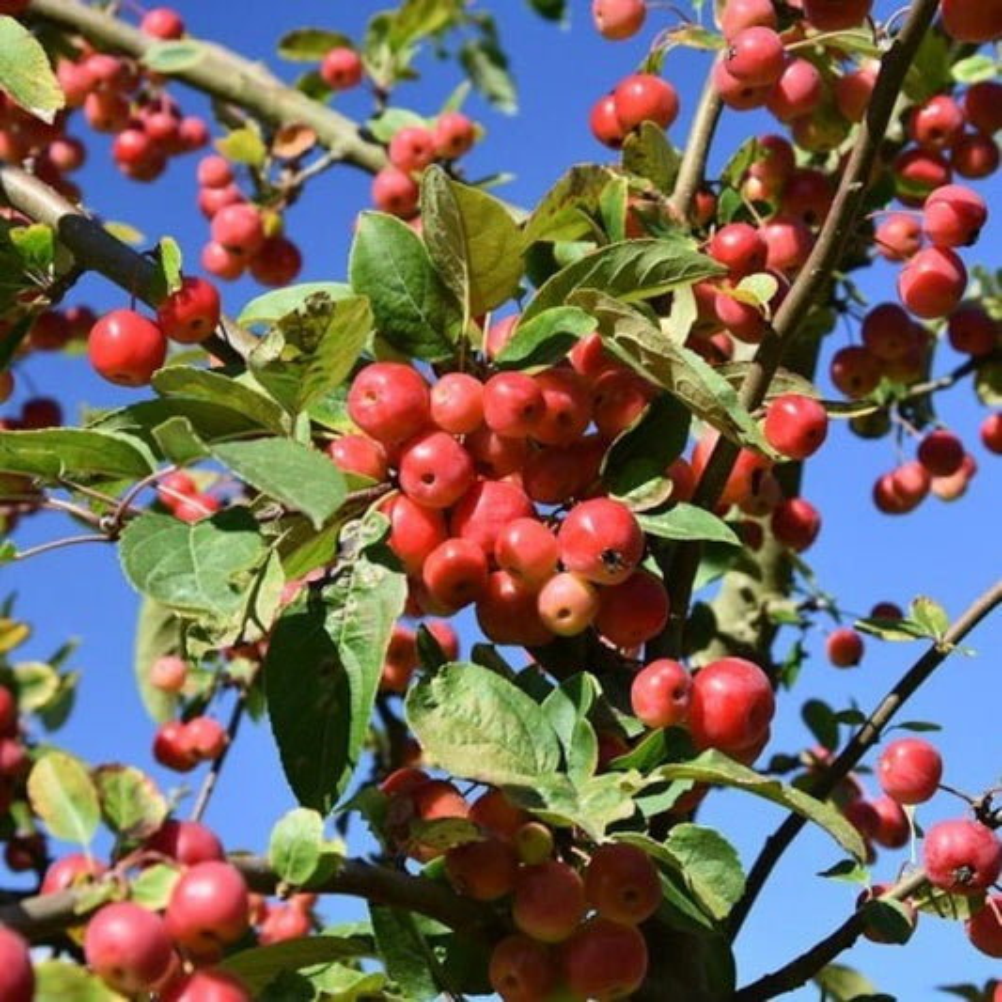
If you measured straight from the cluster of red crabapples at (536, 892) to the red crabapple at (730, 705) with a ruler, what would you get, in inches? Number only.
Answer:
3.3
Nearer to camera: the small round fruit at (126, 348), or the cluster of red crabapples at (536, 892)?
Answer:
cluster of red crabapples
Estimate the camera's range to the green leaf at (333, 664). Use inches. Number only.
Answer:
25.0
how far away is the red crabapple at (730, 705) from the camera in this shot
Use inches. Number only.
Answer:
25.7
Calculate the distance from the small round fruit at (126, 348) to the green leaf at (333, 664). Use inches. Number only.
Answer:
5.4
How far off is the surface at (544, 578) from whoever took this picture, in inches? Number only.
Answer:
26.0
